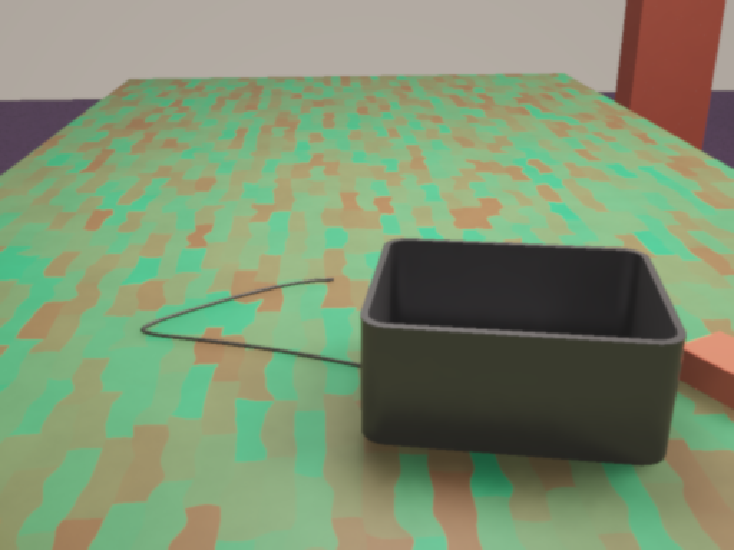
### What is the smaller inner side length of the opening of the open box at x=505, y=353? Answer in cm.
13 cm.

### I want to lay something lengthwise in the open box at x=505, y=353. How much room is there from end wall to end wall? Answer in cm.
17 cm.

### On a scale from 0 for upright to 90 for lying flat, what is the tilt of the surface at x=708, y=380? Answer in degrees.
0°.

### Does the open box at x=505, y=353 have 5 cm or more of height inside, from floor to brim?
Yes.

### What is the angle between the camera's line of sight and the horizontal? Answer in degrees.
23°.

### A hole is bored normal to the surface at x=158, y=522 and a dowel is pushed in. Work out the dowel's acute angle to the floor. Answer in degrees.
90°.

